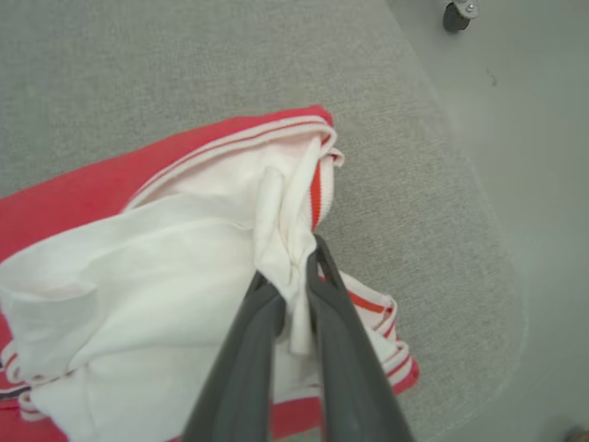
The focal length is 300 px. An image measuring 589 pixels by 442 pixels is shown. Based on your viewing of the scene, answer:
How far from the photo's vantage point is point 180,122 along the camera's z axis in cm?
18.6

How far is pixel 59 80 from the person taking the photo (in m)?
0.181

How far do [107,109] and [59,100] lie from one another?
0.100 feet

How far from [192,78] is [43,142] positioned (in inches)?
3.84

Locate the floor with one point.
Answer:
(567,153)

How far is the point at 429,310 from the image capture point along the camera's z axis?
18.9 cm

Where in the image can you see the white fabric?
[156,258]

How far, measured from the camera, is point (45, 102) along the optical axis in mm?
176

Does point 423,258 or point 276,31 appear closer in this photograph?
point 423,258

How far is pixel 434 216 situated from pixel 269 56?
0.157m

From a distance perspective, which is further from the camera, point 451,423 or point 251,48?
point 251,48

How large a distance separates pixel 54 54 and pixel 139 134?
0.085 meters

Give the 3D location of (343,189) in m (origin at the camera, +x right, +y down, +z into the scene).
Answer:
(0.031, -0.020, 0.194)

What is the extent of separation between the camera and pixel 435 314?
189mm

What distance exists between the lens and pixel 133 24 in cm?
20.0

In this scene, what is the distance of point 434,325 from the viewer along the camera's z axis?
187 millimetres

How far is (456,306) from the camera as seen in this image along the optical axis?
19.3 centimetres

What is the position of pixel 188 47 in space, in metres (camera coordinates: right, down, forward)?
(-0.072, -0.119, 0.201)
